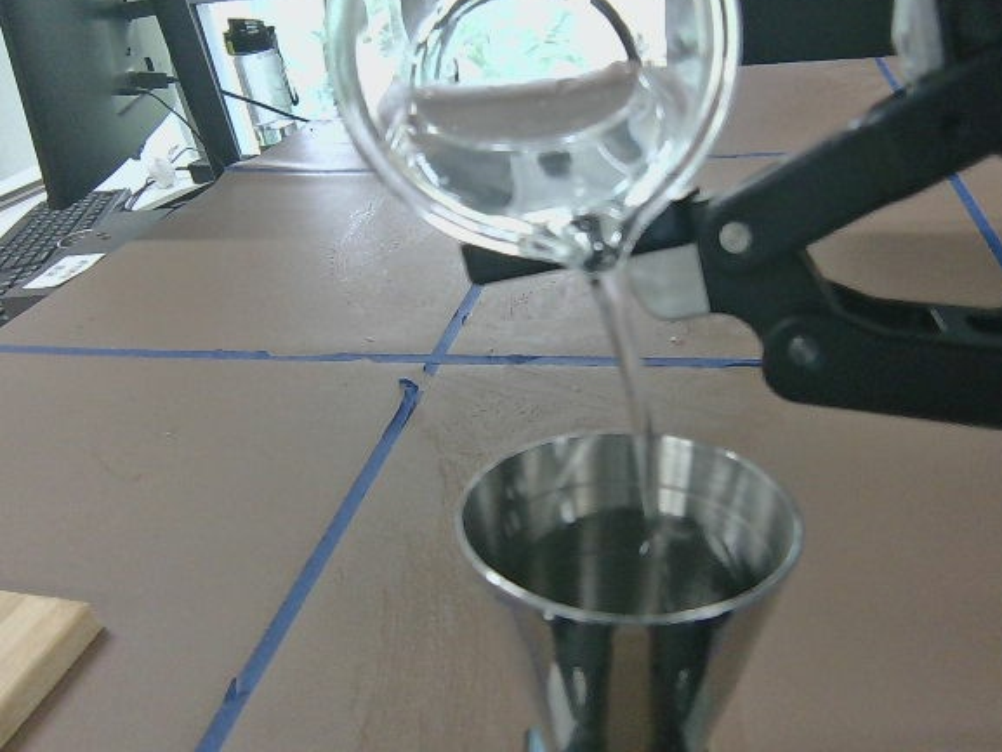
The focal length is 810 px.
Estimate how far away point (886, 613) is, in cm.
34.3
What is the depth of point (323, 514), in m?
0.436
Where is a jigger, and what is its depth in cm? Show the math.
Pixel: (638, 657)
Edge pixels: (494, 593), (775, 593)
Apparent size = 775 - 494 = 281 px
Real size: about 6.0 cm
Depth = focal length * real size / apparent size = 810 * 6.0 / 281 = 17.3 cm
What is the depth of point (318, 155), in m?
1.013
